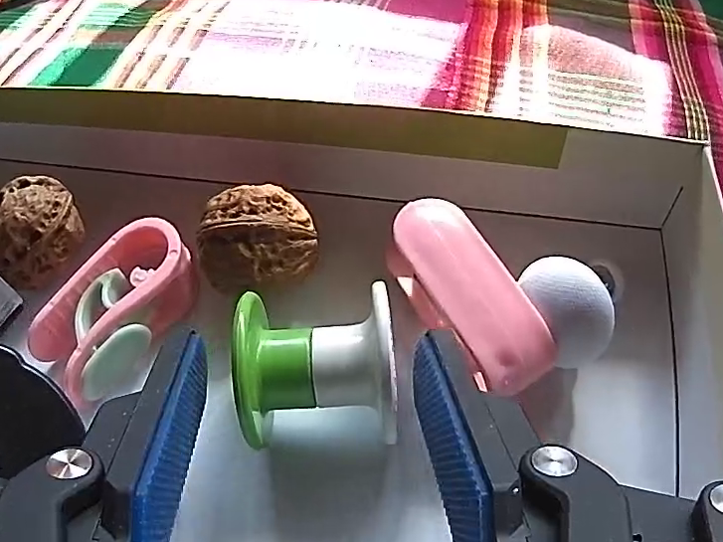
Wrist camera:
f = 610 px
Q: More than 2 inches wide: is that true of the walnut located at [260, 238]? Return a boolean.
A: false
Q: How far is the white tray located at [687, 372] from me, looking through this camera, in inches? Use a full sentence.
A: In camera coordinates, the white tray located at [687, 372] has a depth of 4.7 inches.
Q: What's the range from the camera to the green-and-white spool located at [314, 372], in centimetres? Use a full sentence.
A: Seen from the camera, the green-and-white spool located at [314, 372] lies at a depth of 11.6 centimetres.
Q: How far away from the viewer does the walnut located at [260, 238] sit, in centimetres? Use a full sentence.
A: The distance from the camera to the walnut located at [260, 238] is 14.1 centimetres.
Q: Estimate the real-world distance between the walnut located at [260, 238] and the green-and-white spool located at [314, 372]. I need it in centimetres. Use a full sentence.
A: The distance of the walnut located at [260, 238] from the green-and-white spool located at [314, 372] is about 3.8 centimetres.
